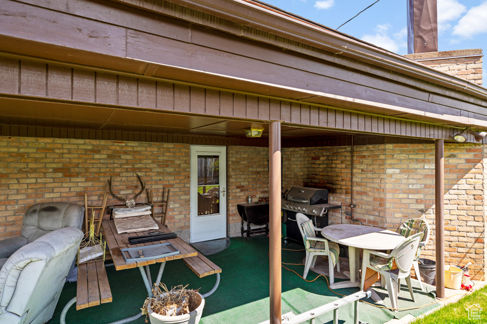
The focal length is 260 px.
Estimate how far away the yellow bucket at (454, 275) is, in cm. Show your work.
Edges: (453, 265), (453, 288)
Real size ≈ 34.5 cm
Size in pixels = 288 − 265 = 23 px
Depth = focal length × real size ÷ size in pixels = 260 × 34.5 ÷ 23 = 390.0 cm
